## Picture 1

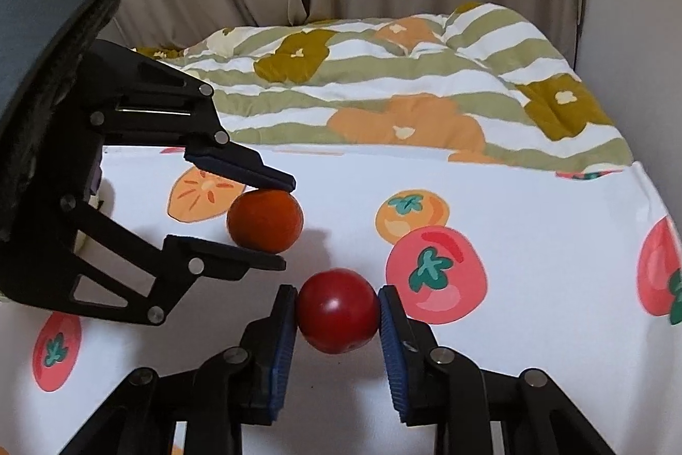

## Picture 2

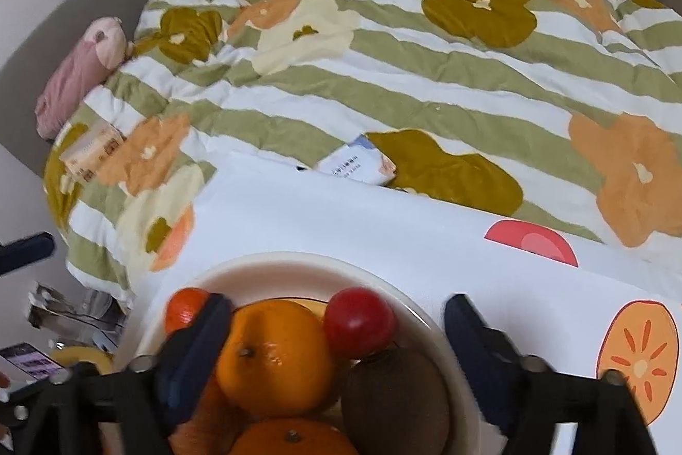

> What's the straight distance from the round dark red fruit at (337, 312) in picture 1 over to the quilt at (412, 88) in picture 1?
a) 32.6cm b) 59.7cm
b
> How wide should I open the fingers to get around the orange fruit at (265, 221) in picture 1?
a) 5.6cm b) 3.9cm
b
